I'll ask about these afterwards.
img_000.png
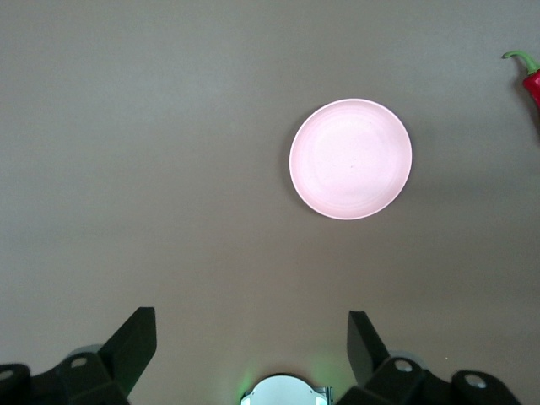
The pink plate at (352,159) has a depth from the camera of 0.553m.
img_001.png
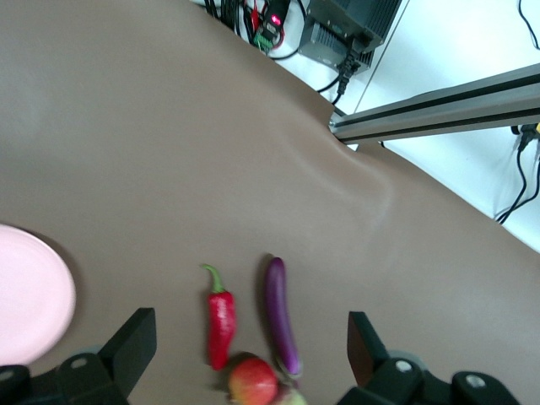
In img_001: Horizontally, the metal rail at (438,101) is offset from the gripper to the right.
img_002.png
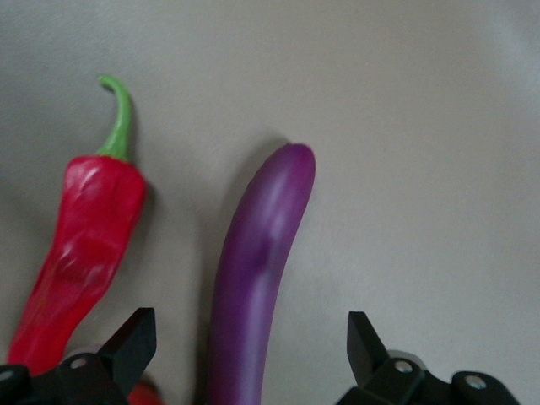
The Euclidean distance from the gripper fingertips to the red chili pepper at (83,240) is 0.096m.
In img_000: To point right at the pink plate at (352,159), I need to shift 0.144m to the right and 0.106m up.
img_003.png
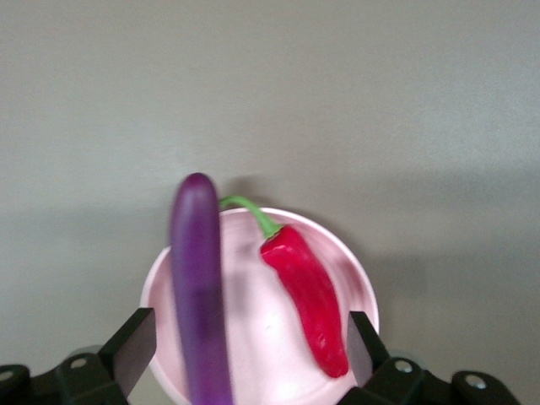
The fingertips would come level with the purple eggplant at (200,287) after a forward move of 0.068m.
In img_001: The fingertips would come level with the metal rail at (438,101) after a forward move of 0.201m.
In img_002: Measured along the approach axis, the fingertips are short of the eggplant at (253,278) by 0.019m.
